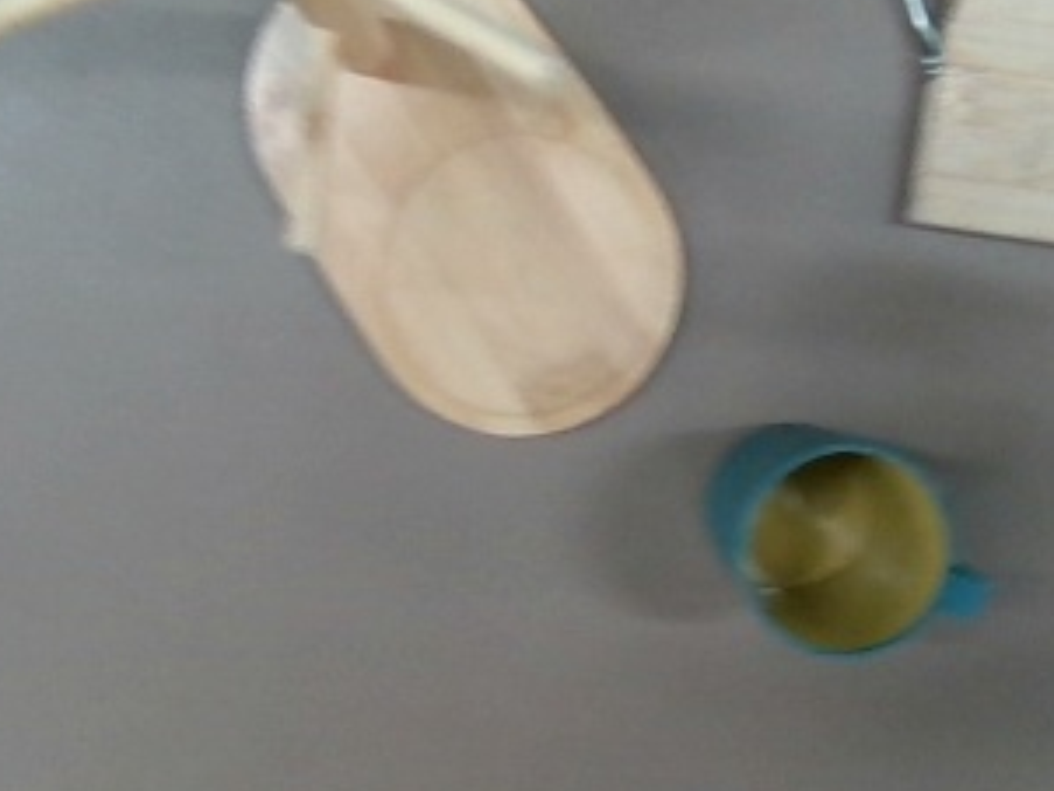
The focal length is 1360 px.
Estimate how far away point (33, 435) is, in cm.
59.7
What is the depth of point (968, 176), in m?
0.569
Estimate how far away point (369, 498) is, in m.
0.603
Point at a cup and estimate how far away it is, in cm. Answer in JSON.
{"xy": [831, 526], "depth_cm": 60.0}
